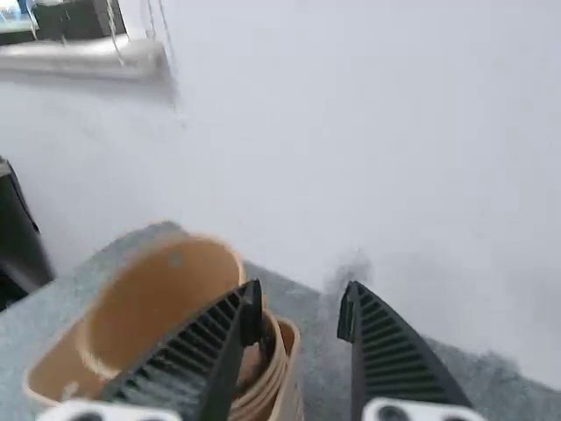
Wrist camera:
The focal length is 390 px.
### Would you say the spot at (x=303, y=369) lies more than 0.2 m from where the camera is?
yes

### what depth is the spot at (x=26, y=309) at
0.478 m

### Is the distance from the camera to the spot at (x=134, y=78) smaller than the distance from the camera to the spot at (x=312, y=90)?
no

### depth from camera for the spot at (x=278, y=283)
0.477 m

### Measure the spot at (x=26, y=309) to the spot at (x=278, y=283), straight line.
0.305 m

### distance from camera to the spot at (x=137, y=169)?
0.620 m

